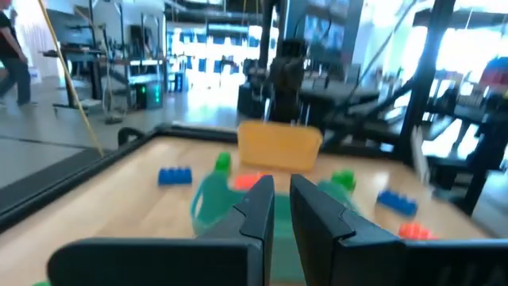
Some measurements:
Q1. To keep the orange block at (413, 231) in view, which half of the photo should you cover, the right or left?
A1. Left

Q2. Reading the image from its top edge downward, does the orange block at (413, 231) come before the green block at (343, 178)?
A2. No

